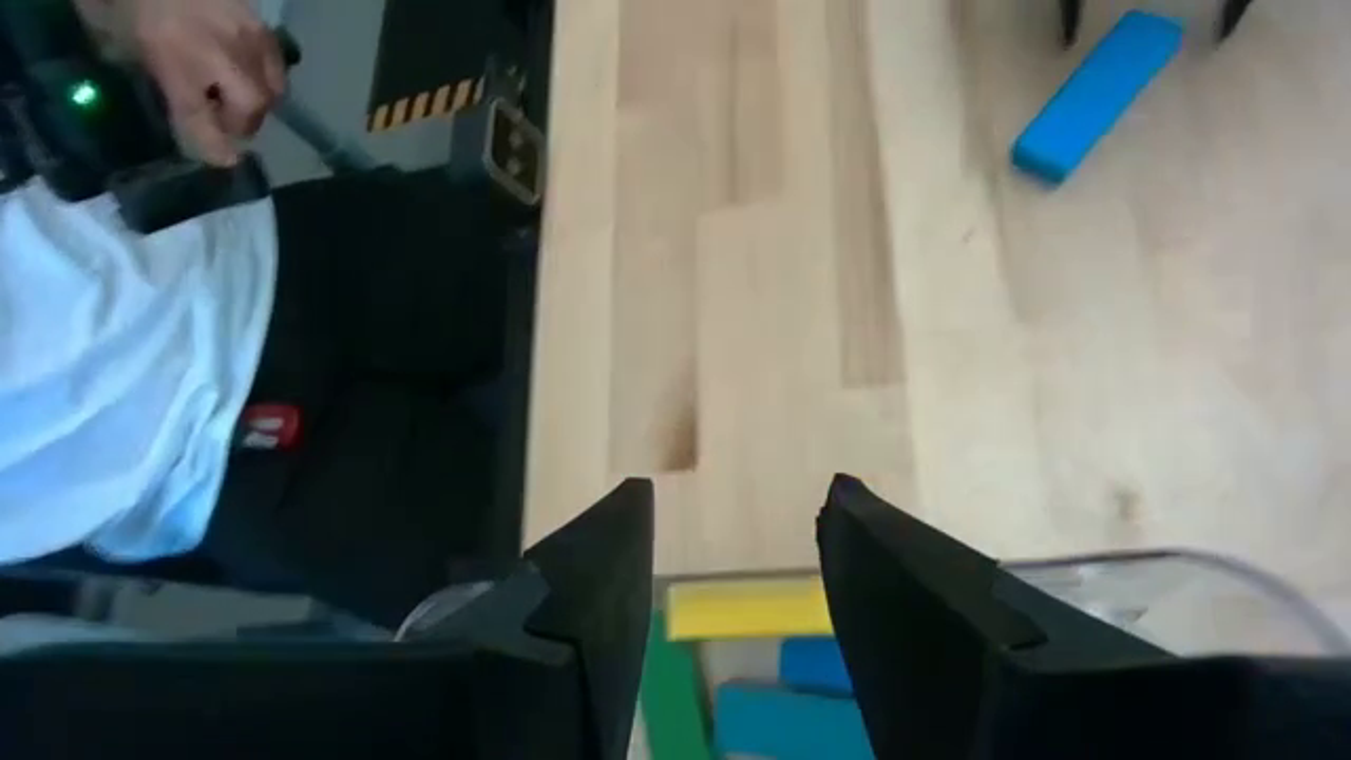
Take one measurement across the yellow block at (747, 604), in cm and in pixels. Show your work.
Actual size ~ 2.0 cm
Opposite edges: (746, 581), (749, 636)
Size in pixels = sqrt((749 - 746)**2 + (636 - 581)**2) = 55 px
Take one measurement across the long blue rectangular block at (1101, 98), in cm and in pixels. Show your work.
Actual size ~ 2.6 cm
Opposite edges: (1074, 74), (1120, 114)
Size in pixels = sqrt((1120 - 1074)**2 + (114 - 74)**2) = 61 px
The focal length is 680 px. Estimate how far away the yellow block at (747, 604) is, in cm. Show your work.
Distance from the camera = focal length * actual size / size in pixels = 680 * 2.0 / 55 = 24.7 cm
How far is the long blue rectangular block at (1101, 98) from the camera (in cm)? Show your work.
Distance from the camera = focal length * actual size / size in pixels = 680 * 2.6 / 61 = 29.0 cm
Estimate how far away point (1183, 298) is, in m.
0.263
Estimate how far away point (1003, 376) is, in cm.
27.9
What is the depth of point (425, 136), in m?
1.678
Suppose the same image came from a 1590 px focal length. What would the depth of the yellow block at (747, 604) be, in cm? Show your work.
Distance from the camera = focal length * actual size / size in pixels = 1590 * 2.0 / 55 = 57.8 cm
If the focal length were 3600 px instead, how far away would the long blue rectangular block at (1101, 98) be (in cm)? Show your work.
Distance from the camera = focal length * actual size / size in pixels = 3600 * 2.6 / 61 = 153.4 cm
